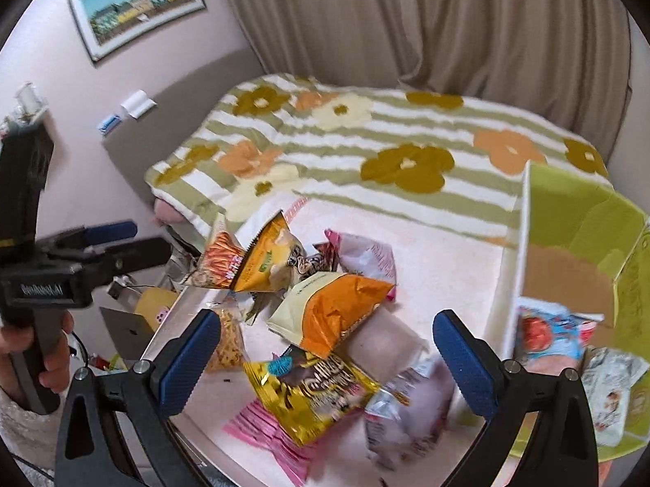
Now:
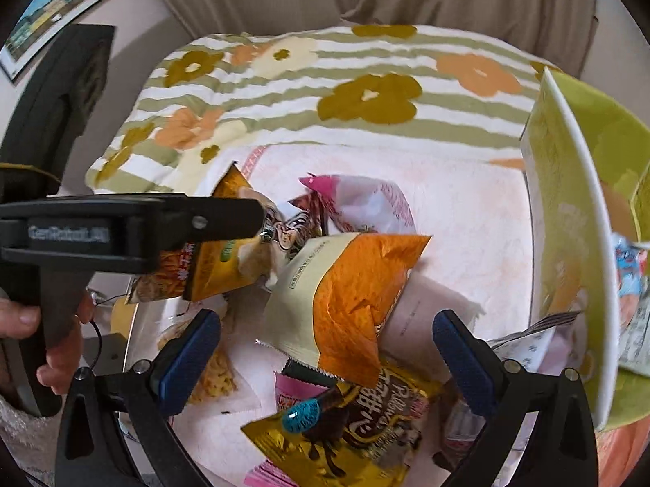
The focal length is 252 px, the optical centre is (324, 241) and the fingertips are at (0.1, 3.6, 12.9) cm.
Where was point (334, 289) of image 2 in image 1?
[319, 299]
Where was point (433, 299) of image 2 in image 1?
[392, 329]
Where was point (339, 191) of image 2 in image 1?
[342, 244]
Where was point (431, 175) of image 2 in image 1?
[421, 243]
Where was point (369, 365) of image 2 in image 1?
[326, 345]
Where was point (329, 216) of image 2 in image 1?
[338, 261]
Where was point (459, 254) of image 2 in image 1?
[426, 305]
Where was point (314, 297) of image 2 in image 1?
[307, 301]
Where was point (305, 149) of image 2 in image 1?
[336, 207]
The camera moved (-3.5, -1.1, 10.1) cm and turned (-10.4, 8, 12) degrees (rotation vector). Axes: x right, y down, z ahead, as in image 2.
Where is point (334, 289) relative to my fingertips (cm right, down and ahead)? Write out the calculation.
Match in image 1: (319, 299)
Lens distortion: small
Without the rotation = (319, 299) rotated by (10.4, -8, -12) degrees = (292, 256)
Parallax in x = 292 - 334 = -42 px
Pixels from centre = 292 - 324 = -32 px
Depth = (focal length * move right - pixels from centre * move ahead) / parallax = (252 * (-3.5) - (-32) * 10.1) / (-42) = (-882 - (-323.2)) / (-42) = -558.8 / (-42) = 13.3 cm
Right of the camera = (x - centre x) * depth / focal length = (334 - 324) * 13.3 / 252 = 0.5 cm
Down from the camera = (y - centre y) * depth / focal length = (289 - 241) * 13.3 / 252 = 2.5 cm
Offset = (right, down, depth) - fingertips = (0.5, 2.5, 13.3) - (0.1, 3.6, 12.9) = (0.4, -1.1, 0.4) cm
Between the fingers? maybe
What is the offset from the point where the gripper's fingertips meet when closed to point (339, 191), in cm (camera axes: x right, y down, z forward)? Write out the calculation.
Match in image 1: (342, 244)
Lens distortion: small
Without the rotation = (342, 244) rotated by (10.4, -8, -12) degrees = (302, 198)
Parallax in x = 302 - 339 = -37 px
Pixels from centre = 302 - 324 = -22 px
Depth = (focal length * move right - pixels from centre * move ahead) / parallax = (252 * (-3.5) - (-22) * 10.1) / (-37) = (-882 - (-222.2)) / (-37) = -659.8 / (-37) = 17.8 cm
Right of the camera = (x - centre x) * depth / focal length = (339 - 324) * 17.8 / 252 = 1.1 cm
Down from the camera = (y - centre y) * depth / focal length = (191 - 241) * 17.8 / 252 = -3.5 cm
Offset = (right, down, depth) - fingertips = (1.1, -3.5, 17.8) - (0.1, 3.6, 12.9) = (1.0, -7.1, 4.9) cm
Between the fingers? no
